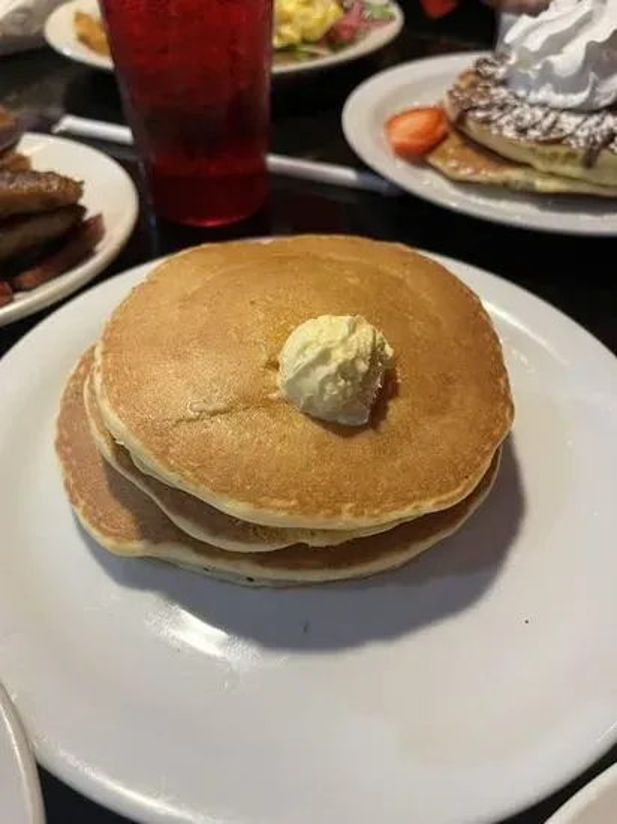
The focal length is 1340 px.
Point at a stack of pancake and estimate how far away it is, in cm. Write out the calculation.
Pixel: (249, 447)
Edges: (56, 442), (505, 388)
Size in pixels = √((505 - 56)² + (442 - 388)²) = 452 px
Real size ≈ 14.9 cm
Distance from the camera = focal length × real size / size in pixels = 1340 × 14.9 / 452 = 44.2 cm
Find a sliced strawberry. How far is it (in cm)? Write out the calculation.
Pixel: (417, 131)
Edges: (390, 146), (445, 116)
Size in pixels = √((445 - 390)² + (146 - 116)²) = 63 px
Real size ≈ 3.1 cm
Distance from the camera = focal length × real size / size in pixels = 1340 × 3.1 / 63 = 65.9 cm
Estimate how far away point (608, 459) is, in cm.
47.0
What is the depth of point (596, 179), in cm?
61.6
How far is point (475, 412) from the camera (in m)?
0.445
